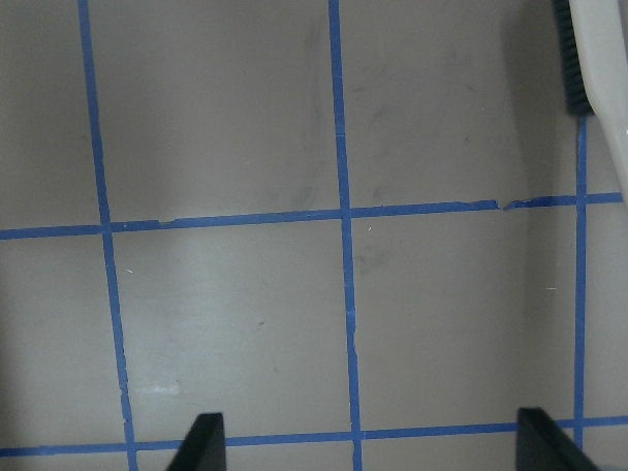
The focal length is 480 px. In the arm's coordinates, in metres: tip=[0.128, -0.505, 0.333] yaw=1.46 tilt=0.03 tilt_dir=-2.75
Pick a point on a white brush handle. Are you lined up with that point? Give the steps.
White brush handle: pixel (595, 18)
Where the gripper would land: (350, 283)
Error right in the picture ≈ 0.213 m
Error up in the picture ≈ 0.235 m
Picture right, in the arm's axes = (cos(yaw), sin(yaw)) = (cos(1.46), sin(1.46)) = (0.111, 0.994)
Picture up, in the arm's axes = (-sin(yaw), cos(yaw)) = (-0.994, 0.111)
Move = error right · picture right + error up · picture up = 0.213 · (0.111, 0.994) + 0.235 · (-0.994, 0.111) = (-0.210, 0.238) m
New position = tip + move = (0.128, -0.505) + (-0.210, 0.238) = (-0.082, -0.267) m
Distance to move = √((-0.210)² + 0.238²) = 0.317 m
Lined up (within 0.02 m)? 0.317 ≥ 0.02, so no
